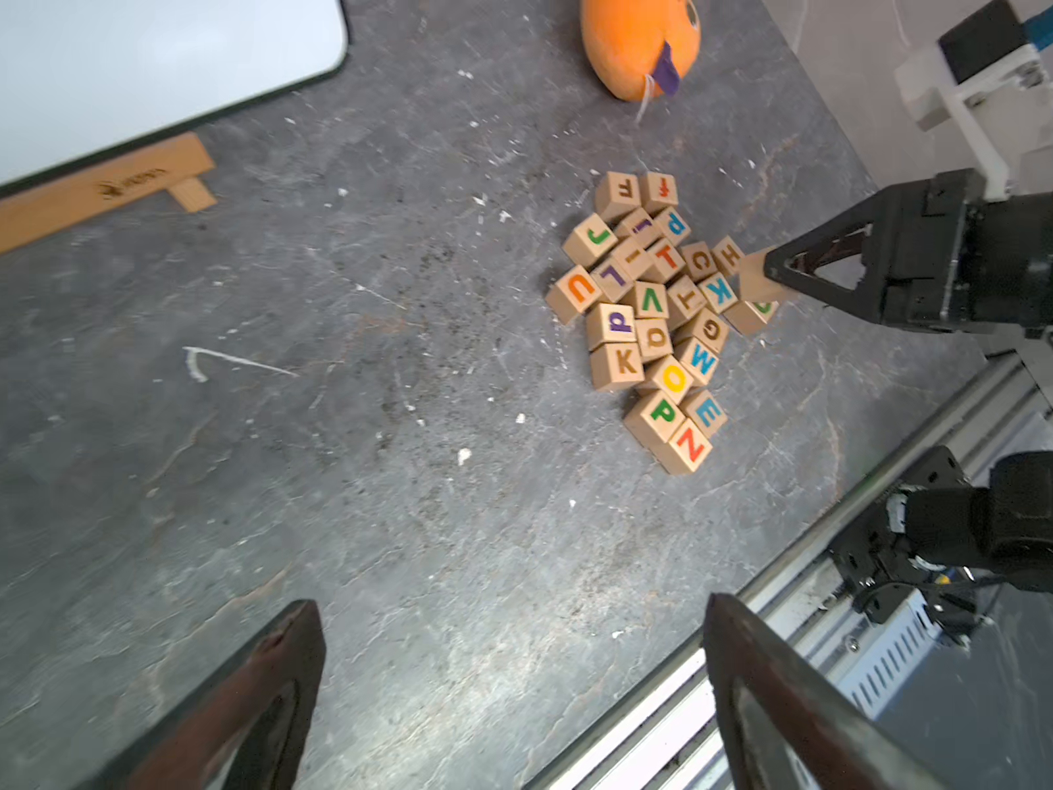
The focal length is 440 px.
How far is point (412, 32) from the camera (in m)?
0.41
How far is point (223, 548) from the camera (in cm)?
26.9
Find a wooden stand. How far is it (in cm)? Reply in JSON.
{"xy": [160, 160], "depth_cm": 26.0}
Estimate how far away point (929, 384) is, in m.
0.49
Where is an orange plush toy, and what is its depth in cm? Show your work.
Location: (642, 37)
Opposite edges: (586, 50), (698, 50)
Span in the image = 698 − 586 = 112 px
Physical span ≈ 10.3 cm
Depth = focal length × physical span / span in the image = 440 × 10.3 / 112 = 40.5 cm
